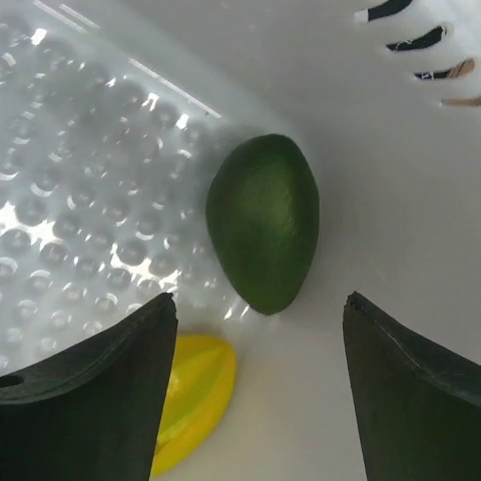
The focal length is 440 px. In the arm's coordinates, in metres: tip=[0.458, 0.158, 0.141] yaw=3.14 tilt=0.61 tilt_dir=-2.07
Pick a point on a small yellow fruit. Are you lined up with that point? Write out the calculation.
Small yellow fruit: pixel (199, 388)
Spot straight below the gripper: (195, 214)
Error right in the image: about -0.010 m
Error up in the image: about -0.091 m
Image right, in the arm's axes = (cos(yaw), sin(yaw)) = (cos(3.14), sin(3.14)) = (-1.000, 0.002)
Image up, in the arm's axes = (-sin(yaw), cos(yaw)) = (-0.002, -1.000)
Move = error right * image right + error up * image up = -0.010 * (-1.000, 0.002) + (-0.091) * (-0.002, -1.000) = (0.010, 0.091) m
New position = tip + move = (0.458, 0.158) + (0.010, 0.091) = (0.468, 0.249) m
Length of the move = sqrt(0.010^2 + 0.091^2) = 0.092 m
Lined up (within 0.02 m)? 0.092 >= 0.02, so no
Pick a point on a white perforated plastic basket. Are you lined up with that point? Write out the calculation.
White perforated plastic basket: pixel (43, 117)
Spot straight below the gripper: (195, 214)
Error right in the image: about -0.071 m
Error up in the image: about 0.057 m
Image right, in the arm's axes = (cos(yaw), sin(yaw)) = (cos(3.14), sin(3.14)) = (-1.000, 0.002)
Image up, in the arm's axes = (-sin(yaw), cos(yaw)) = (-0.002, -1.000)
Move = error right * image right + error up * image up = -0.071 * (-1.000, 0.002) + 0.057 * (-0.002, -1.000) = (0.071, -0.057) m
New position = tip + move = (0.458, 0.158) + (0.071, -0.057) = (0.529, 0.101) m
Length of the move = sqrt(0.071^2 + (-0.057)^2) = 0.091 m
Lined up (within 0.02 m)? 0.091 >= 0.02, so no
